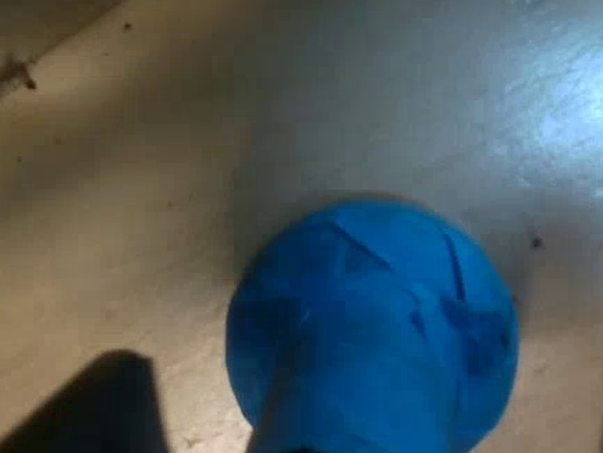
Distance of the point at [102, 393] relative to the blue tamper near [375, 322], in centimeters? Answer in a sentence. In the real scene, the blue tamper near [375, 322] and the point at [102, 393] are separated by 3.7cm, point to point.
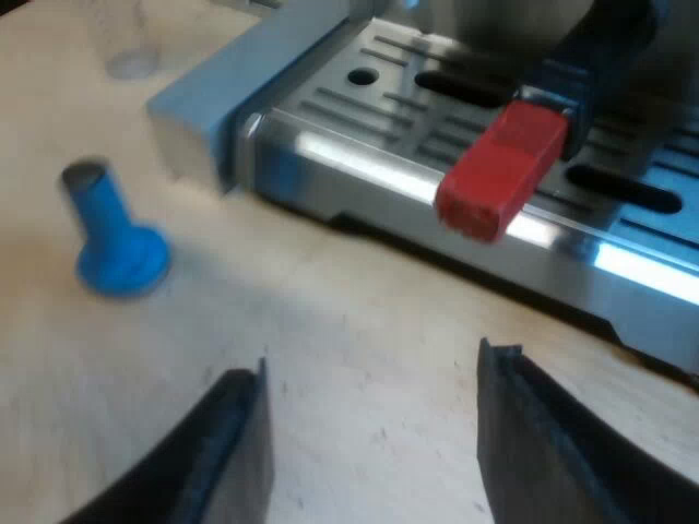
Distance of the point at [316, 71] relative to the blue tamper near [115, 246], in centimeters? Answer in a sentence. In the real scene, the blue tamper near [115, 246] and the point at [316, 71] are separated by 16.3cm, point to point.
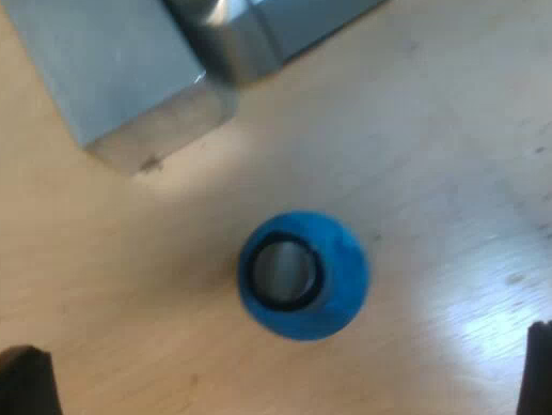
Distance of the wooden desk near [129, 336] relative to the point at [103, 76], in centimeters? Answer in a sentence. In the real scene, the point at [103, 76] and the wooden desk near [129, 336] are separated by 10.4cm, point to point.
